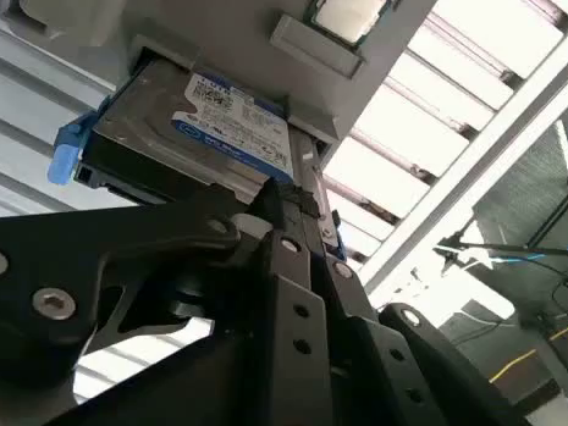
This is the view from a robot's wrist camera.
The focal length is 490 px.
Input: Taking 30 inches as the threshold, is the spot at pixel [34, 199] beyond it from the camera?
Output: No
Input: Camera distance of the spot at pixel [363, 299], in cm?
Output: 12.1 centimetres
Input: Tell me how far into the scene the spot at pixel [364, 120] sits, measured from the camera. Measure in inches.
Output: 12.9 inches
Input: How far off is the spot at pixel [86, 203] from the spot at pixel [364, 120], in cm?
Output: 20.9 centimetres
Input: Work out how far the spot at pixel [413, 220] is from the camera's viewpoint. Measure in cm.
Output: 36.8 centimetres
